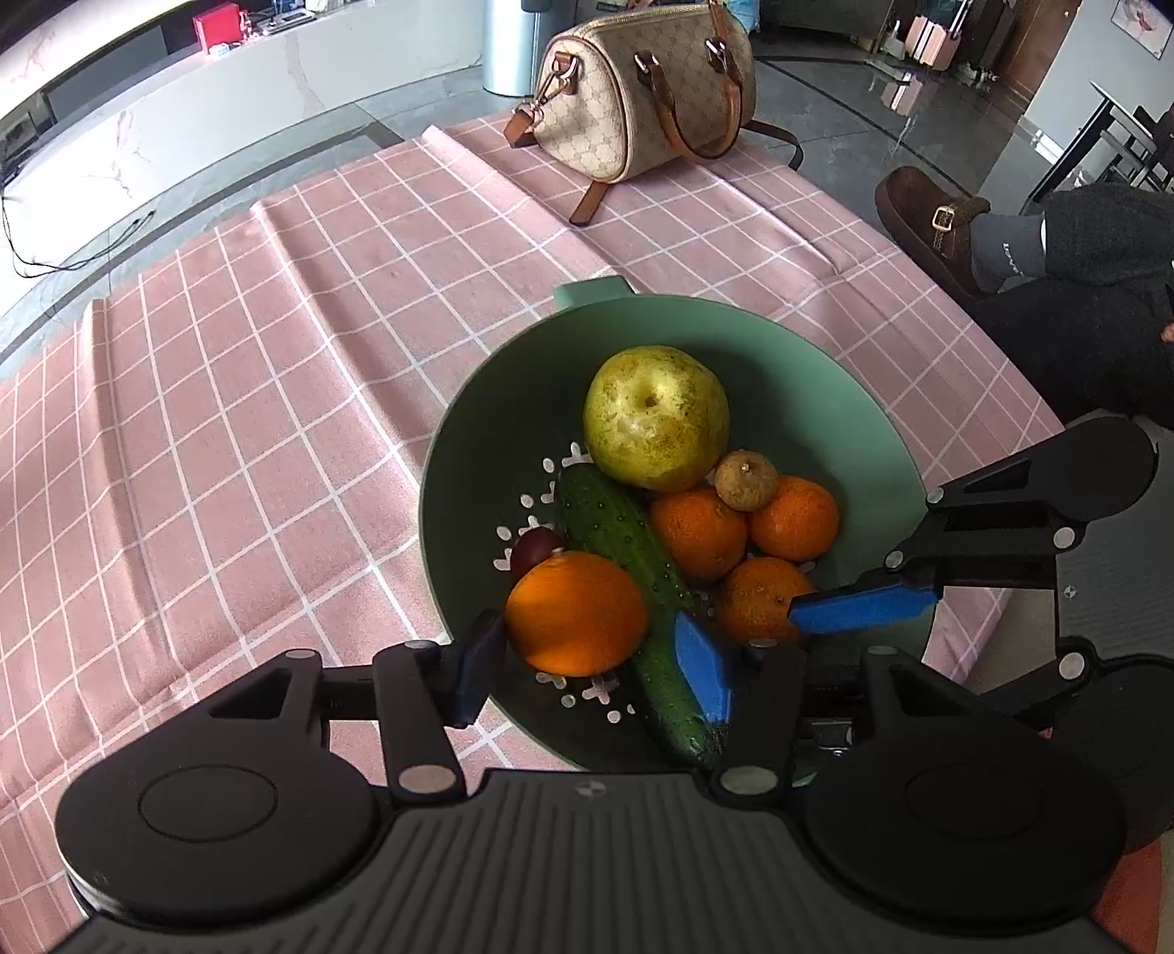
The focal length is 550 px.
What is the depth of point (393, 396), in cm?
28.1
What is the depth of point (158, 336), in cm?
28.7
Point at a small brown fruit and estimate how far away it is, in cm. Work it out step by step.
Pixel: (745, 481)
Edges: (729, 506), (762, 456)
Size in the image = √((762 - 729)² + (506 - 456)²) = 60 px
Physical size ≈ 2.6 cm
Depth = focal length × physical size / size in the image = 550 × 2.6 / 60 = 23.8 cm
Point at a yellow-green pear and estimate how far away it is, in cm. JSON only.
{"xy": [656, 416], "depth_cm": 20.2}
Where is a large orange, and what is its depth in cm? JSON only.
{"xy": [577, 624], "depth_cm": 14.4}
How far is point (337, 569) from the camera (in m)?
0.237
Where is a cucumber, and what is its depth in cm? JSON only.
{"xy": [624, 535], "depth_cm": 21.2}
